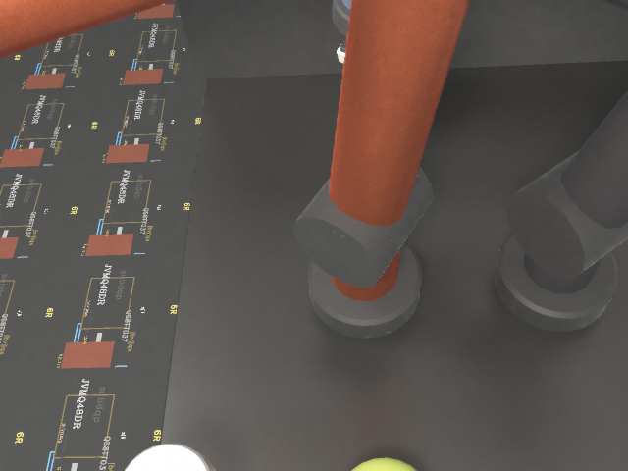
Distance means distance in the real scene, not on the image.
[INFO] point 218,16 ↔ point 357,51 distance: 0.444 meters
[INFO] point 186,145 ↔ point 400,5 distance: 1.631 meters
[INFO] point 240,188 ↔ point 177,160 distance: 1.172 meters
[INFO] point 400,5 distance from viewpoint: 0.355 meters
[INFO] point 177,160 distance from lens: 1.904 meters
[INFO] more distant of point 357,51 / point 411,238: point 411,238
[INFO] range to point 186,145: 1.932 meters
